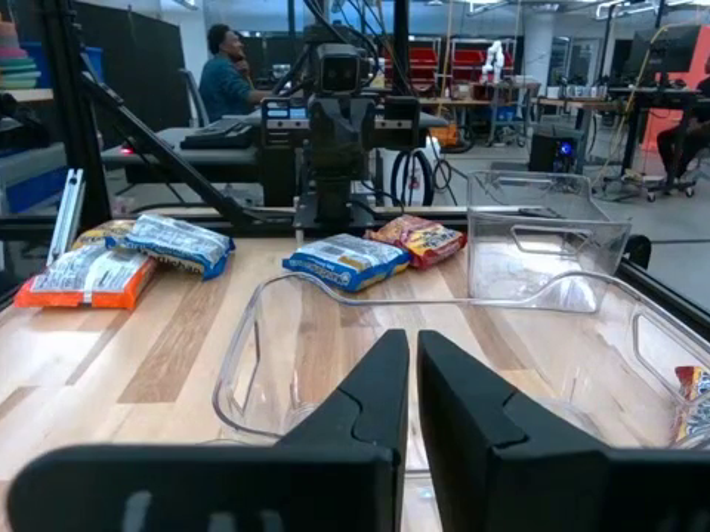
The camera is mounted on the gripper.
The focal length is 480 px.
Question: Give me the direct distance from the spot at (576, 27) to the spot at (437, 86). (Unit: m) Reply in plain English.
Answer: About 1.42m apart.

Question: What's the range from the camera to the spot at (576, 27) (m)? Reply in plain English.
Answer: Depth: 4.47m.

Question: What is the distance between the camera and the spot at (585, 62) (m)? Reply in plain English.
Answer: 4.55m from the camera.

